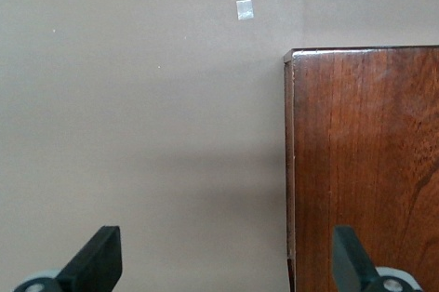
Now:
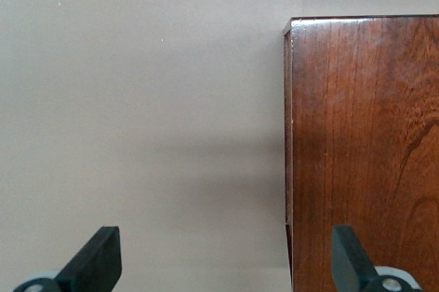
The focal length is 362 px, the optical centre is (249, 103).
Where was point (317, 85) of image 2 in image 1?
[320, 119]
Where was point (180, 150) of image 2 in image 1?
[177, 180]
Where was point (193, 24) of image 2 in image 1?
[191, 51]
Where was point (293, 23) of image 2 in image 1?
[294, 55]
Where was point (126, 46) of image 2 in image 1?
[121, 74]
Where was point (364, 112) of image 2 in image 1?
[369, 147]
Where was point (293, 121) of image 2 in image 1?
[295, 157]
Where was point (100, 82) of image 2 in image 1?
[95, 110]
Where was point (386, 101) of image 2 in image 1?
[393, 136]
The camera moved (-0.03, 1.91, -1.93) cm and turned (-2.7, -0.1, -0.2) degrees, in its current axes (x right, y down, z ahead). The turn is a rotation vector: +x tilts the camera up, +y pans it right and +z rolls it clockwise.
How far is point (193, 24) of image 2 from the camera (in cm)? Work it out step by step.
In image 1: (191, 51)
Lens distortion: small
Corrected for the turn = (191, 51) rotated by (2.7, 0.1, 0.2) degrees = (191, 33)
Shift in y = 33 - 24 = 9 px, too small to triangulate
Depth ≈ 59.2 cm
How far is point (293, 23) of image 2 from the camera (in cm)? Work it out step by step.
In image 1: (294, 55)
Lens distortion: small
Corrected for the turn = (294, 55) rotated by (2.7, 0.1, 0.2) degrees = (295, 38)
Shift in y = 38 - 23 = 15 px
Pixels from centre = 38 - 103 = -65 px
Depth = (focal length · move down - pixels from centre · move ahead) / shift = (362 · 1.91 - (-65) · (-1.93)) / 15 = (691.42 - 125.45) / 15 = 565.97 / 15 = 37.7 cm
